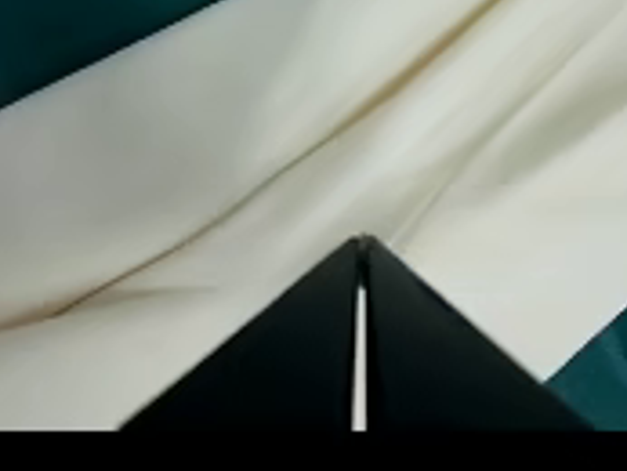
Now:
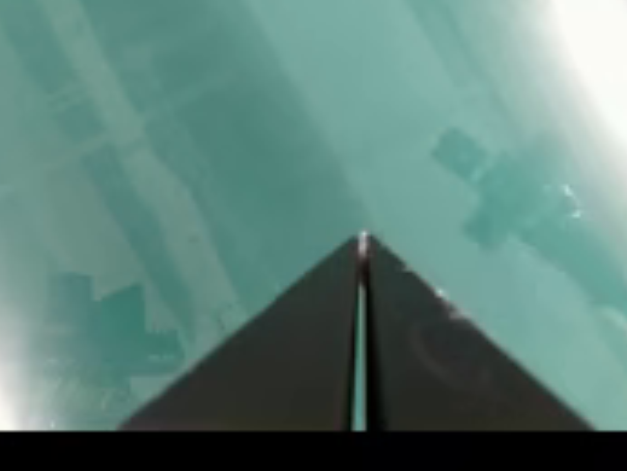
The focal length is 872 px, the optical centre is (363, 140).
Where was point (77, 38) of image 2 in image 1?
out of view
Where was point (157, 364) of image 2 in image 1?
out of view
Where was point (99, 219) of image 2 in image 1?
out of view
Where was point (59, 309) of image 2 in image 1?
out of view
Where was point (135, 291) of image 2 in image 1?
out of view
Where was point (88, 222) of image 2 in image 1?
out of view
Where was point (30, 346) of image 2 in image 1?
out of view
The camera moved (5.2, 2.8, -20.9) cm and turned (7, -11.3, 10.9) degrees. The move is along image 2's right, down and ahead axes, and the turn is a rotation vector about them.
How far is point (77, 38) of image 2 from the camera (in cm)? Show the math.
Match in image 1: out of view, so can't triangulate
Estimated depth ~ 49.7 cm
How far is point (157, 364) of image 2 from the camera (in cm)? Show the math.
Match in image 1: out of view, so can't triangulate
Estimated depth ~ 46.4 cm
